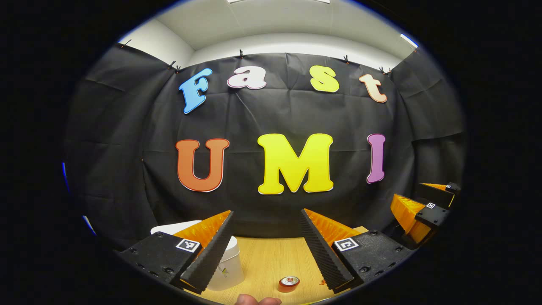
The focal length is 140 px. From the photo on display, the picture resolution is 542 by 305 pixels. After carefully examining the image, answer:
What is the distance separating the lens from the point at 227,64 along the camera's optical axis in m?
0.67

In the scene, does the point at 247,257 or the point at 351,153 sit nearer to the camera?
the point at 247,257

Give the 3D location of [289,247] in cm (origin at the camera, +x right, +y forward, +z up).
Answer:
(9.5, 53.4, -51.6)

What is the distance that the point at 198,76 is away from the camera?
0.66 metres

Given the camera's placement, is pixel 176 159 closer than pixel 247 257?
No

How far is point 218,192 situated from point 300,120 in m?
0.56

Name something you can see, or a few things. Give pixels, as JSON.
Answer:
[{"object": "red pop can", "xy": [289, 283]}]

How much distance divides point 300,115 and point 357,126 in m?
0.31

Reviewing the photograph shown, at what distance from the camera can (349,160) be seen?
0.58m

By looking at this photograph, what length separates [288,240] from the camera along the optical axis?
60.0cm

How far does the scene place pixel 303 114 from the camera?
0.62m

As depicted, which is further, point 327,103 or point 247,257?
point 327,103

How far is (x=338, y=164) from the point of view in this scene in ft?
1.92

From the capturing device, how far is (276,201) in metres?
0.59

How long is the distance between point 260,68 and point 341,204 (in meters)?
0.97

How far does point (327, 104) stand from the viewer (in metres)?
0.62

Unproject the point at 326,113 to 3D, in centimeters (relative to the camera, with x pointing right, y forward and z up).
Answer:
(28.5, 61.9, 25.1)

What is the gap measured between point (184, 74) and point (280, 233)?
133.6 cm
